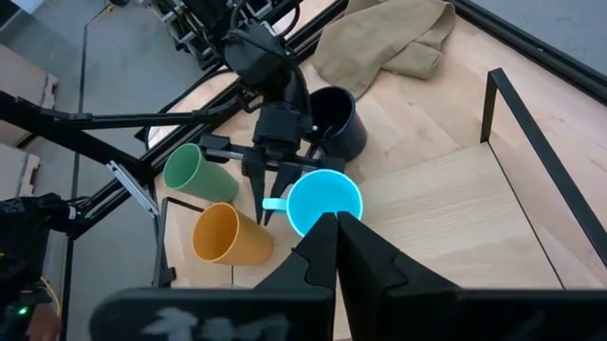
1. I want to know how far the spot at (124, 17) is from the camera.
144.4 in
2. How far is the spot at (424, 120) from where the picture was taken?
19.3 in
3. Need depth of the spot at (16, 171) from the camera.
114.8 in
4. From where this photo was taken, how far away is the spot at (296, 109)?
15.1 in
5. How do the spot at (567, 131) and the spot at (217, 129) compare, which is closer to the camera?
the spot at (567, 131)
